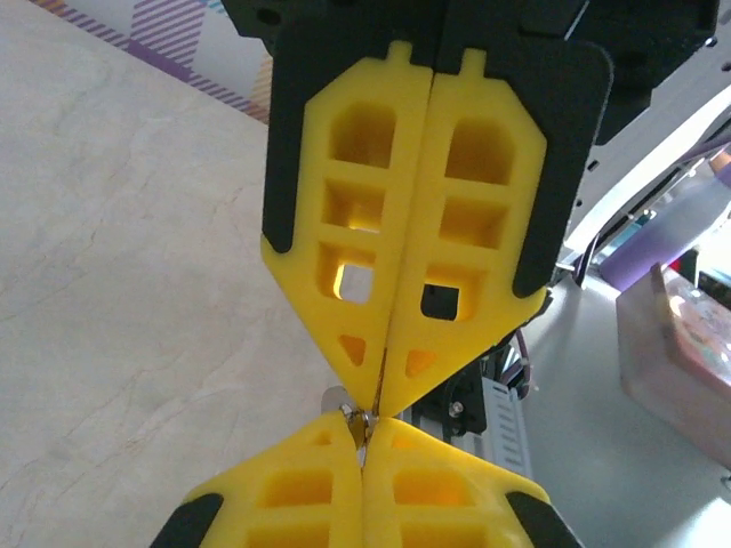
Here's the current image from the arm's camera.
the spot at pixel (525, 473)/the spot at pixel (241, 160) closer to camera: The spot at pixel (525, 473)
the spot at pixel (418, 232) depth value: 8 cm
depth at the spot at pixel (492, 91): 7 cm
the spot at pixel (470, 322) vs the spot at pixel (244, 291) nearer: The spot at pixel (470, 322)
the spot at pixel (460, 361) camera distance: 8 cm
direct distance the spot at pixel (244, 291)–the spot at pixel (241, 160): 20 cm
